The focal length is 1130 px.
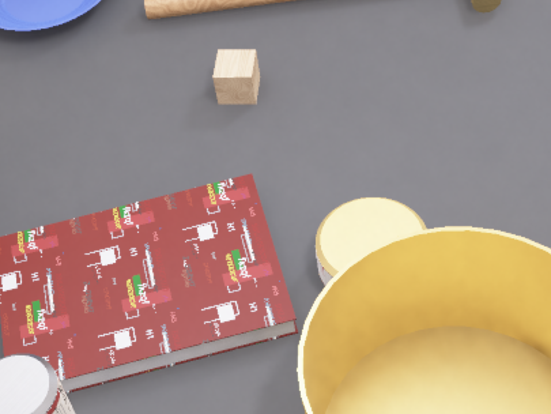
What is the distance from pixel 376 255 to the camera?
0.747 metres

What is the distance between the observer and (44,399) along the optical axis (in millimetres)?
676

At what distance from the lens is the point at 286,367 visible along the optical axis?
829 millimetres

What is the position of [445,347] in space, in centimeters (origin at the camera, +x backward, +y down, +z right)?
(-82.1, 10.1, 12.2)

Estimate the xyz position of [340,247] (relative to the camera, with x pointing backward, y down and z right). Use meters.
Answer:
(-0.847, 0.030, 0.049)

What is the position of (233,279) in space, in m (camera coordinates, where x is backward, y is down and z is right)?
(-0.858, 0.055, -0.032)

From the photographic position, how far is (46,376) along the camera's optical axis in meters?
0.686

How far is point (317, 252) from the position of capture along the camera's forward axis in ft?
2.789

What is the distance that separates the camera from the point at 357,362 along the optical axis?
82.0 centimetres

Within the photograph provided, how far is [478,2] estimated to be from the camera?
1.030 metres

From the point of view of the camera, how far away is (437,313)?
32.26 inches

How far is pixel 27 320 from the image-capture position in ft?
2.800
